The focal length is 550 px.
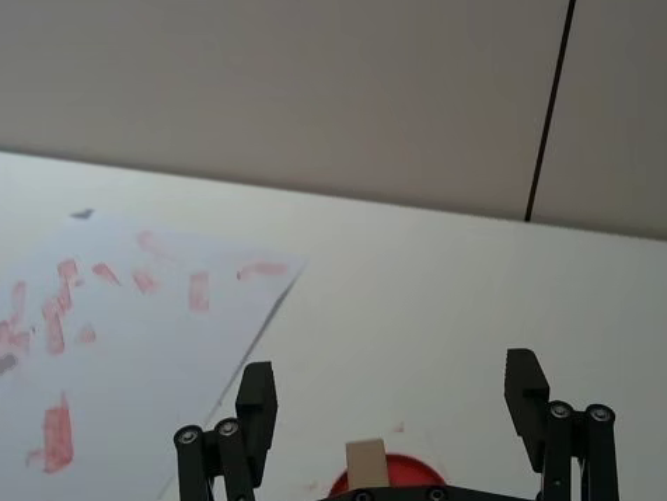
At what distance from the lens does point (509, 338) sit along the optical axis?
37.6 centimetres

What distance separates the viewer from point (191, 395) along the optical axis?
13.75 inches

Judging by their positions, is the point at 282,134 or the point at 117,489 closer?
the point at 117,489

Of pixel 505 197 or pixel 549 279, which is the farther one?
pixel 505 197

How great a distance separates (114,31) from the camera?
489 millimetres

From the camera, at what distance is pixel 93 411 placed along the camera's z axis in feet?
1.114

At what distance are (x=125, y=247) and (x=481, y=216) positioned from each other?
30.2cm

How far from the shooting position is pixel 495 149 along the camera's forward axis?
0.457 meters

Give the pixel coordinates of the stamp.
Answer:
[367, 462]

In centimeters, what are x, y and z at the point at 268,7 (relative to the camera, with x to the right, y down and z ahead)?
(-5.3, -19.7, 44.3)

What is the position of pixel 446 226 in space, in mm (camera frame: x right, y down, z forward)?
(96, -20, 462)

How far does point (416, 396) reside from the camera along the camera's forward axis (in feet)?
1.123

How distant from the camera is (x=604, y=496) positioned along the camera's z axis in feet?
0.420

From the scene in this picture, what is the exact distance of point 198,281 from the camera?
414 millimetres

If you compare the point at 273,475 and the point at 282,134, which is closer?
the point at 273,475

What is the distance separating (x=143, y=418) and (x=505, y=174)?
334 millimetres

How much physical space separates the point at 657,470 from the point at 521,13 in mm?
321

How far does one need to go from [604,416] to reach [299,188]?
1.342 feet
